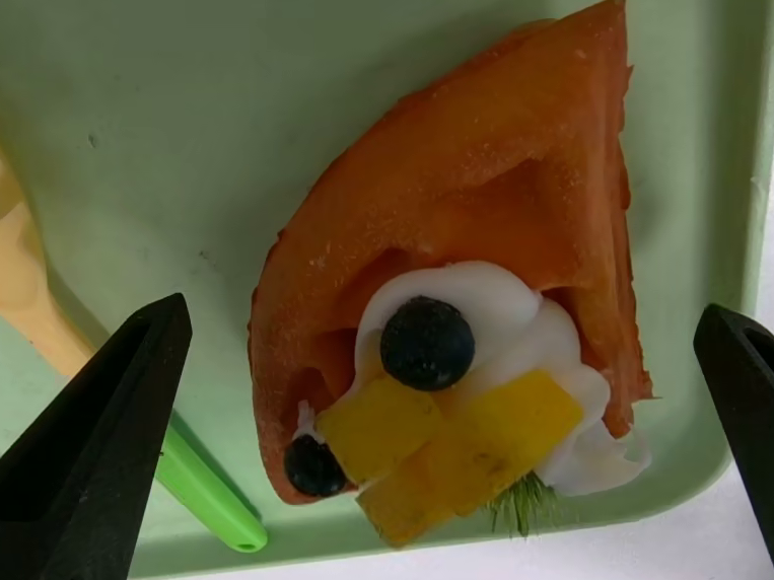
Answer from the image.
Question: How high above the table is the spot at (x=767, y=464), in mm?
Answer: 58 millimeters.

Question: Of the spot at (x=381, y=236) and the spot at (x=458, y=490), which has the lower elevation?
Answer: The spot at (x=381, y=236).

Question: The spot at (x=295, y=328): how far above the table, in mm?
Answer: 37 millimeters.

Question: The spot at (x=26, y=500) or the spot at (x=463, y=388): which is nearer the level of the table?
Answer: The spot at (x=463, y=388).

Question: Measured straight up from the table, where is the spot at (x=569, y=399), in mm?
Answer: 48 millimeters.

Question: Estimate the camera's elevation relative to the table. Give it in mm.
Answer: 112 millimeters.

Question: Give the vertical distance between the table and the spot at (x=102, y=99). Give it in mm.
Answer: 0 millimeters.

